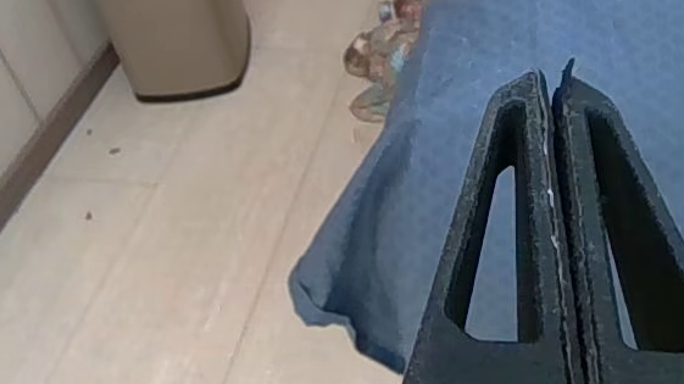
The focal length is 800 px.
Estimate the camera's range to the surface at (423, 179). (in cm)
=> Approximately 34.0cm.
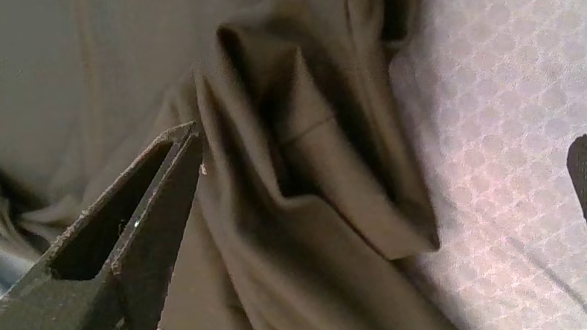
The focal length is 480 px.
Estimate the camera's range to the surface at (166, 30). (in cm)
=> Approximately 21.9cm.
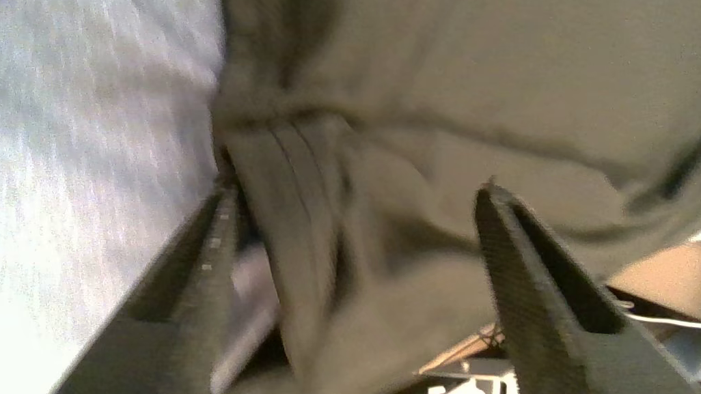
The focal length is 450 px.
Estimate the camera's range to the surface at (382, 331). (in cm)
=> Approximately 21.3cm.
